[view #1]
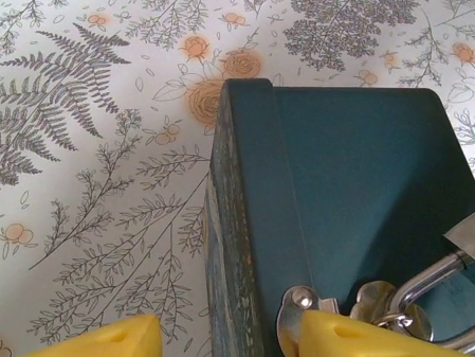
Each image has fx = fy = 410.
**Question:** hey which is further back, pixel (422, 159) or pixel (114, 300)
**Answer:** pixel (114, 300)

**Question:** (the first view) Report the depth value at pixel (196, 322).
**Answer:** 22.0 cm

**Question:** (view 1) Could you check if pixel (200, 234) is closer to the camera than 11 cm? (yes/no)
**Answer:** no

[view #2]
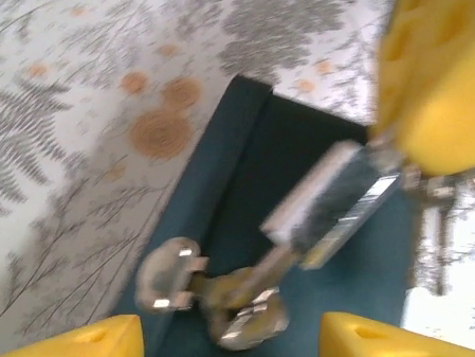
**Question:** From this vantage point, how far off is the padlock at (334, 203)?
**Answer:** 8.6 cm

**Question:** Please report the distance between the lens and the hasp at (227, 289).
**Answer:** 10.5 cm

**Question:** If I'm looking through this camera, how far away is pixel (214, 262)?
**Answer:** 11.7 cm

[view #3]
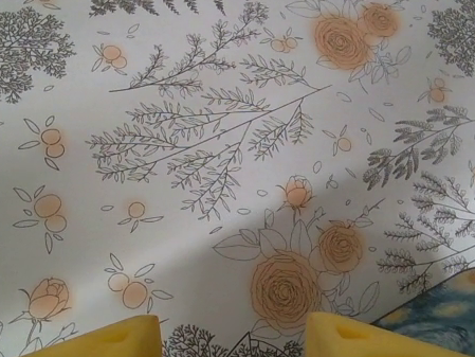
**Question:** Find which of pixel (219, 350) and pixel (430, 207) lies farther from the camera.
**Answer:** pixel (430, 207)

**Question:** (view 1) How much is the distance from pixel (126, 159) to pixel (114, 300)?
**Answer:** 8.9 cm

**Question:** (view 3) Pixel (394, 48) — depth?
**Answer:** 29.7 cm

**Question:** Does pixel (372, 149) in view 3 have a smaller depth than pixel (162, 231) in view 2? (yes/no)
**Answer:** no

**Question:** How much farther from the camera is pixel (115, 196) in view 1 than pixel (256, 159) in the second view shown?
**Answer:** 11.1 cm

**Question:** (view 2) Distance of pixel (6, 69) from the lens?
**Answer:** 32.8 cm

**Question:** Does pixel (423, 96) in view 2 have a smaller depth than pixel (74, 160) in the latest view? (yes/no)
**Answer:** yes

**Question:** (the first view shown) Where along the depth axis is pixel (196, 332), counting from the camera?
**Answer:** 21.8 cm

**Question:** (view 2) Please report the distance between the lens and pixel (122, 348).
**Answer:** 7.6 cm

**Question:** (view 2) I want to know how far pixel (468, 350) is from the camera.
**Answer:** 7.1 cm

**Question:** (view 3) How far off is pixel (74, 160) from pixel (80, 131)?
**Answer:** 1.7 cm

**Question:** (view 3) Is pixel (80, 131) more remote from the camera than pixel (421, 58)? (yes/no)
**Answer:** no

